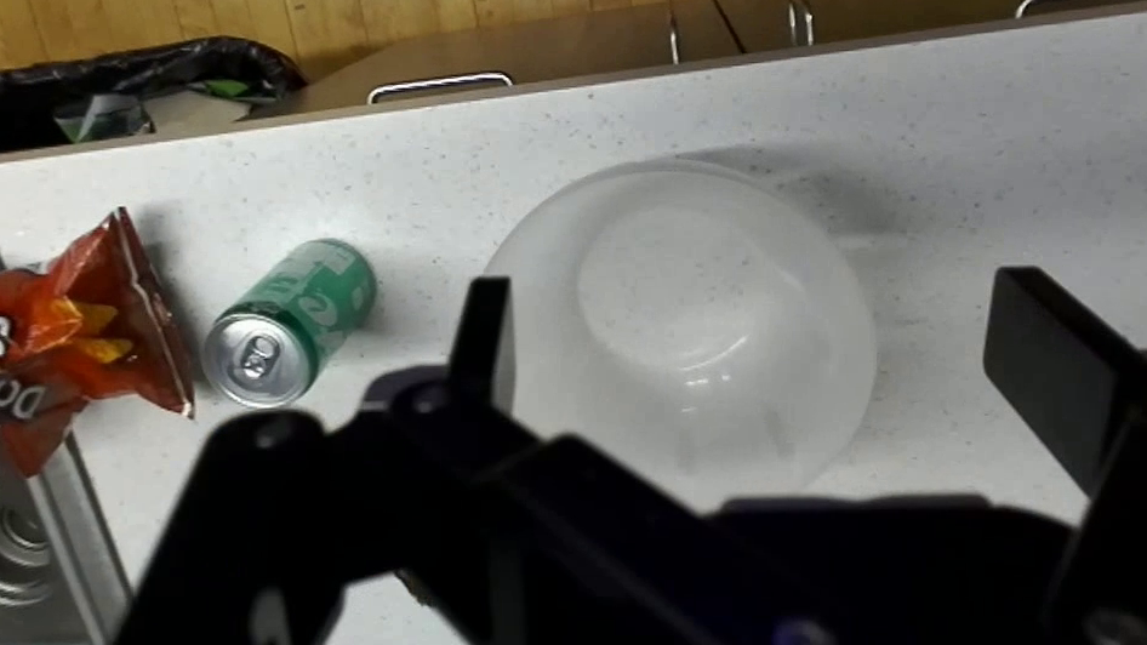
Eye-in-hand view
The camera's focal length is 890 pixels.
Before I do anything, I need to know how wide the green can is. In m, please.
0.053 m.

how long is the green can
In m, please.
0.108 m.

How far does the camera sit from the green can (m)?
0.431 m.

